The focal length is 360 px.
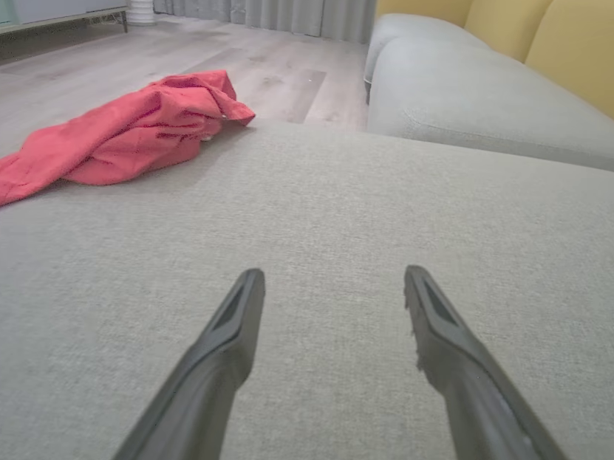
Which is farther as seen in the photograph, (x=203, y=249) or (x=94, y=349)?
(x=203, y=249)

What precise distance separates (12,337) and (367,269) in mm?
212

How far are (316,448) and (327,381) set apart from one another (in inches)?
1.30

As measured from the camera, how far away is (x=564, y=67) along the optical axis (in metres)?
1.169

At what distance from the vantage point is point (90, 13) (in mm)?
2362

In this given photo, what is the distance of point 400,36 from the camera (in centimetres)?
154.5

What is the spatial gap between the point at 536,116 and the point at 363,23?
127.57 inches

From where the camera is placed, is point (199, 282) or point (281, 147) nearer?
point (199, 282)

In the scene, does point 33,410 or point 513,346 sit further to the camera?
point 513,346

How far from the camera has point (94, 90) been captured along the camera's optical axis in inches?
65.00

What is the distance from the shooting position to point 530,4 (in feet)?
4.903

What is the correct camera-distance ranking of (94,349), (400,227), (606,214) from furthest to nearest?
(606,214) > (400,227) > (94,349)

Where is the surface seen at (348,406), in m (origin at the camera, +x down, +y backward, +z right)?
(0.090, -0.178, 0.021)

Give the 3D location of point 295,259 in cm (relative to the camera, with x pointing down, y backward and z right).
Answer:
(2.1, -25.2, -0.7)

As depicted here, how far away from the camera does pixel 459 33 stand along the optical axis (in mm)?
1893

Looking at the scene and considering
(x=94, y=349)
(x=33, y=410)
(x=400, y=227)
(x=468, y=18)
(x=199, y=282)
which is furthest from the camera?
(x=468, y=18)

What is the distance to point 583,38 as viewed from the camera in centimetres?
109.2

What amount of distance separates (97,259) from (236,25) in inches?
154.37

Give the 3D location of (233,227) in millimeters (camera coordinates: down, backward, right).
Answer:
(-2, -277, -55)

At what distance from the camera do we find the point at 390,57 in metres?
1.242

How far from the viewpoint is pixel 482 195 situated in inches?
13.31

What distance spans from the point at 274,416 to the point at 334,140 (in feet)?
1.093

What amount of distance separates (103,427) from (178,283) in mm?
88
